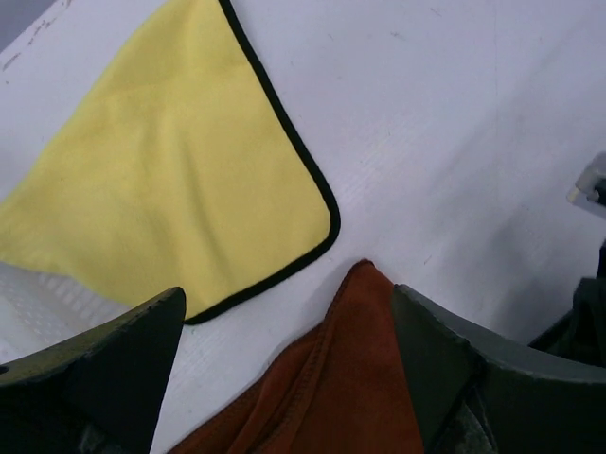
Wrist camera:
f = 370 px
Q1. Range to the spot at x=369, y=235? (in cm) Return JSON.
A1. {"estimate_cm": 31.8}

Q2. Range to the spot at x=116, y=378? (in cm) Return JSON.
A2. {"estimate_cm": 9.2}

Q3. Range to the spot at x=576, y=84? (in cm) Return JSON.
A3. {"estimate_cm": 32.4}

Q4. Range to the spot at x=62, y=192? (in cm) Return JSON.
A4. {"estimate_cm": 31.8}

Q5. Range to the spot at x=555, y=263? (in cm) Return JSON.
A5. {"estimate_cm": 30.8}

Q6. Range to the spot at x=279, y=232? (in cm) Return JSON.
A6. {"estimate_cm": 31.9}

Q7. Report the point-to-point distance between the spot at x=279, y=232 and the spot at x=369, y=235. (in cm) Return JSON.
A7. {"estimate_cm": 7.7}

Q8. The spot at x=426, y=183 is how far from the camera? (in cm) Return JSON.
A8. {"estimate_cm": 32.0}

